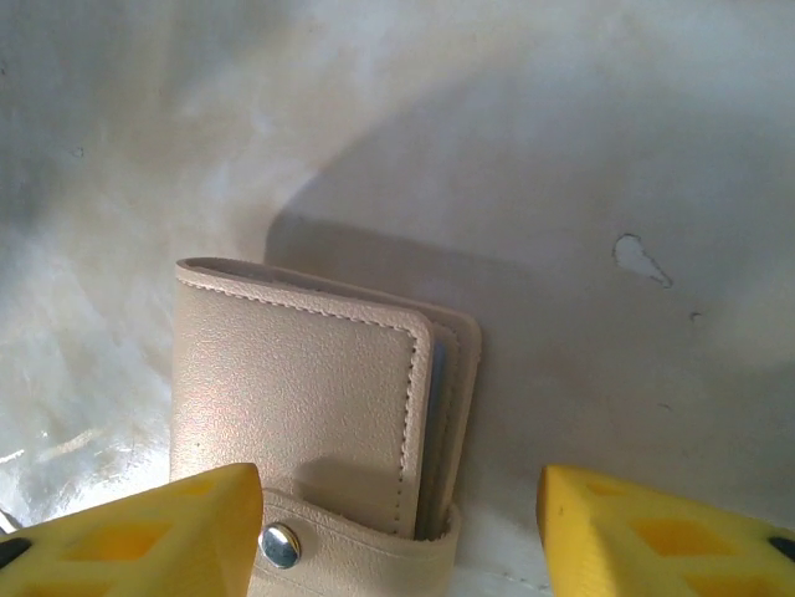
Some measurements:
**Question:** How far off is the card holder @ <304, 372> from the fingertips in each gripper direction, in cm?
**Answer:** 1.9 cm left, 1.8 cm up, 1.3 cm forward

